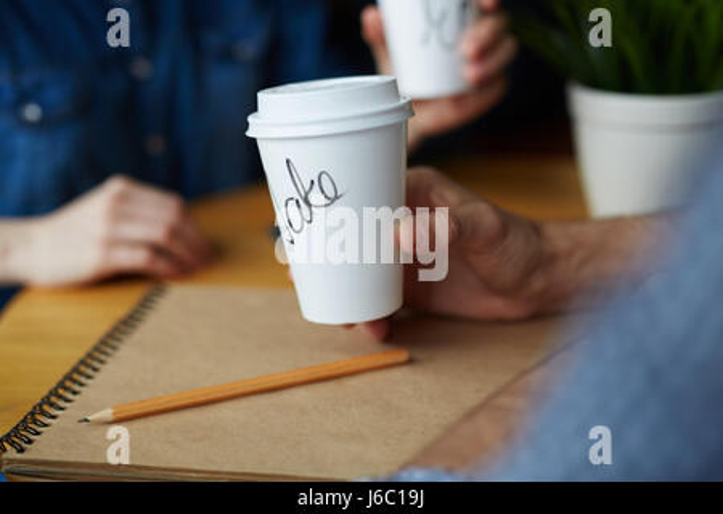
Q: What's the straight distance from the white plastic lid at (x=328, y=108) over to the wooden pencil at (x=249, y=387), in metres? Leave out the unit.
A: 0.163
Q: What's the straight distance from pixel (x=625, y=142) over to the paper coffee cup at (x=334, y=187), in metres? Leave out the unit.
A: 0.326
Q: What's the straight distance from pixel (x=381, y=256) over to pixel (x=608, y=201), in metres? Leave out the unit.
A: 0.304
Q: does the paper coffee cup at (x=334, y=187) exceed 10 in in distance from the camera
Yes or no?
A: yes
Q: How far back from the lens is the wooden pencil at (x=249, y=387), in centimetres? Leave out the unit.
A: 66.9
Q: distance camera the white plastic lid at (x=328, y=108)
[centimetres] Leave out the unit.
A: 60.1
